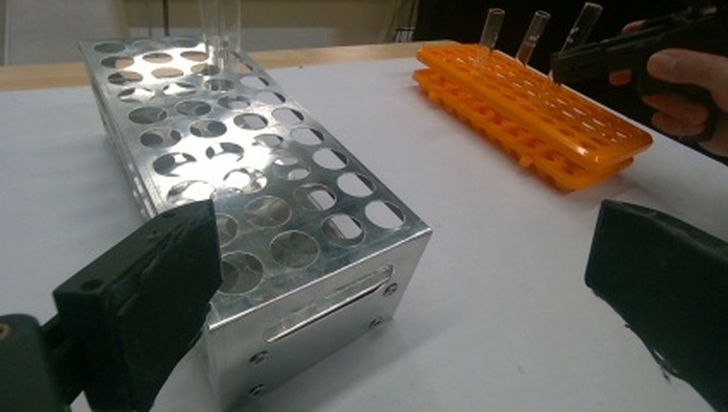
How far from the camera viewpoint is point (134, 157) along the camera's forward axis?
17.1 cm

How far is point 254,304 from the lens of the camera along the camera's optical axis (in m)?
0.127

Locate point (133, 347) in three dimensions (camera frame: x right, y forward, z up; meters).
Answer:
(-0.037, 0.059, -0.023)

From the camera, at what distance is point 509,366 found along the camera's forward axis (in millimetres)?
208

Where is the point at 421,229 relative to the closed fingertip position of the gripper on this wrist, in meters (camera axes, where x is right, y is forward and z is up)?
(0.017, 0.060, -0.009)

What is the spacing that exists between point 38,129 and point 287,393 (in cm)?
28.2

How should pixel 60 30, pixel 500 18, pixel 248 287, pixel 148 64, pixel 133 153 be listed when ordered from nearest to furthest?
pixel 248 287, pixel 133 153, pixel 148 64, pixel 500 18, pixel 60 30

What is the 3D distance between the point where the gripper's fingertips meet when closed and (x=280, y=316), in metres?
0.063

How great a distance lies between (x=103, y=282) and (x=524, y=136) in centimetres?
38.5

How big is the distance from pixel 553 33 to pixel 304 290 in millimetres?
1325

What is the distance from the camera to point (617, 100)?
1.033 m

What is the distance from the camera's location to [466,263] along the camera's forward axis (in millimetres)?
262

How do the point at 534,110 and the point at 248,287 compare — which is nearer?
the point at 248,287

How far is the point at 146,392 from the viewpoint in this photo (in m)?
0.063

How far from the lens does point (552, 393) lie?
200mm

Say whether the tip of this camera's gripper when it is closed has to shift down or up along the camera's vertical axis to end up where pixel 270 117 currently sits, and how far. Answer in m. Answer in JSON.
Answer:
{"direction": "up", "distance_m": 0.053}

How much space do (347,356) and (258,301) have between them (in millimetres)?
86

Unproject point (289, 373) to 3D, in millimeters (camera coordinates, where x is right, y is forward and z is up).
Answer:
(-35, 175, -79)

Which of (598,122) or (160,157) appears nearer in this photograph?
(160,157)

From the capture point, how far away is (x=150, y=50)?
252mm

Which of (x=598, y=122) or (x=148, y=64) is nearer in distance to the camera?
(x=148, y=64)

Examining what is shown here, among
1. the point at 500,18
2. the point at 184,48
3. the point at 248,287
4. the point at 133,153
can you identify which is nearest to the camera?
the point at 248,287

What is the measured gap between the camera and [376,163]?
13.10 inches

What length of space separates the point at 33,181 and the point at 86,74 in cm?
21.1

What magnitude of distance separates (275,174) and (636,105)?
115.1 centimetres

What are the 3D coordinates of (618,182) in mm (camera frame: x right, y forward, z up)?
(267, 388, 24)

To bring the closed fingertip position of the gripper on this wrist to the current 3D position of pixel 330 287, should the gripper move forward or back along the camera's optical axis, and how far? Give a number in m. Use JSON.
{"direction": "forward", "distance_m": 0.037}
